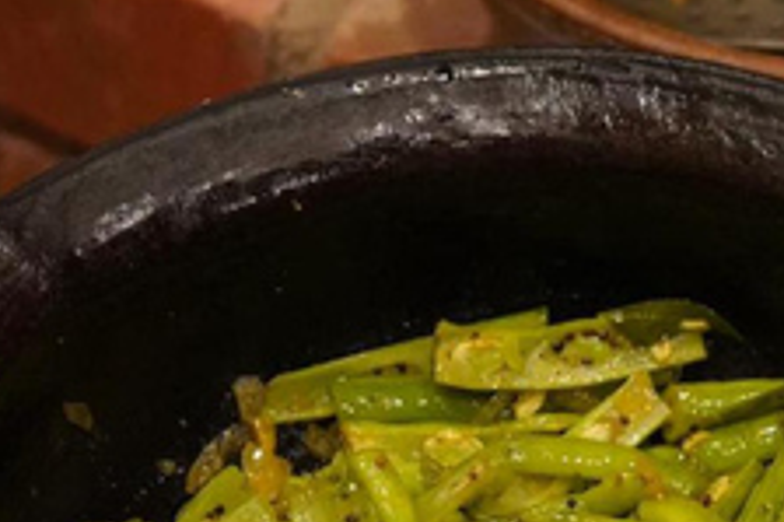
For the green bean at x=561, y=352, the width is 1.1 centimeters.
The actual length of the green bean at x=561, y=352 is close to 4.8 centimeters.
The green bean at x=561, y=352 lies at roughly 54.0 centimeters from the camera.
